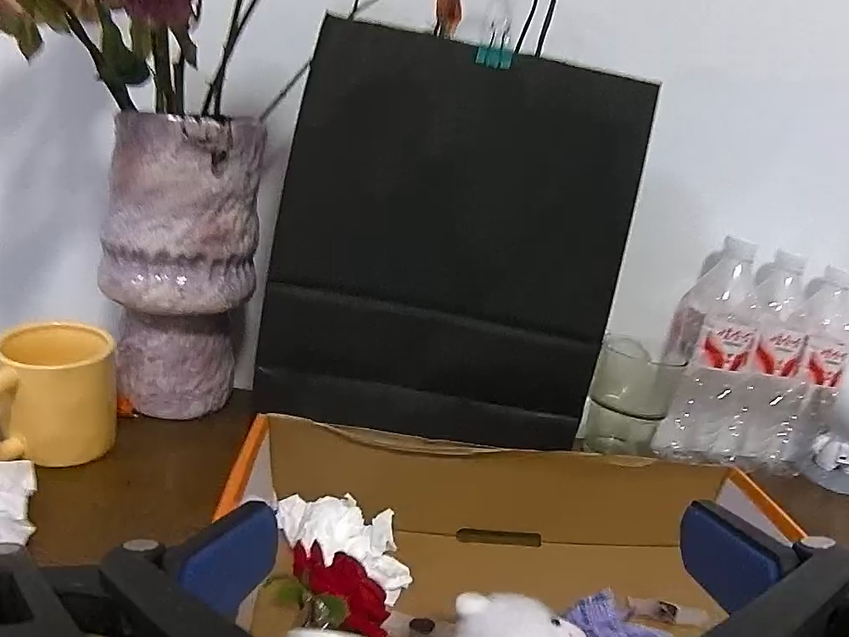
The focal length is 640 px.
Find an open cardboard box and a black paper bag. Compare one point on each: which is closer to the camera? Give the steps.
Open cardboard box: pixel (501, 487), depth: about 40.2 cm
Black paper bag: pixel (459, 241), depth: about 44.8 cm
Compare the depths: 40.2 < 44.8
Answer: open cardboard box
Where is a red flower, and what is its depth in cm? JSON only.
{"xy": [344, 589], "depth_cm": 26.2}
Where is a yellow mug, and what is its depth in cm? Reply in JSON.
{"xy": [47, 393], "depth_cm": 34.4}
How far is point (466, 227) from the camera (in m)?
0.446
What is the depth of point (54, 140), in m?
0.488
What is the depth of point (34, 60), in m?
0.460
